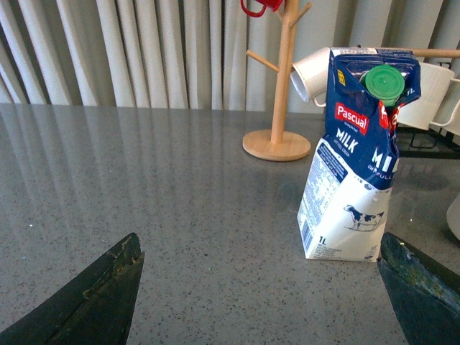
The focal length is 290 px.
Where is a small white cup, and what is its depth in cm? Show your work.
Pixel: (309, 78)
Edges: (306, 101), (311, 54)
Size in the image = √((311 - 306)² + (101 - 54)²) = 47 px
Actual size ≈ 7.6 cm
Depth = focal length × actual size / size in the image = 290 × 7.6 / 47 = 46.9 cm
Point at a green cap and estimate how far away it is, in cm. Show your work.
Pixel: (384, 80)
Edges: (370, 69), (399, 94)
Size in the image = √((399 - 370)² + (94 - 69)²) = 38 px
Actual size ≈ 3.0 cm
Depth = focal length × actual size / size in the image = 290 × 3.0 / 38 = 22.9 cm
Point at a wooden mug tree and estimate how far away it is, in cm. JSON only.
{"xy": [277, 145], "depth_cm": 52.5}
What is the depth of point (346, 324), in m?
0.23
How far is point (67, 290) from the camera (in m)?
0.07
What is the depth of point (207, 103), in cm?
75.6
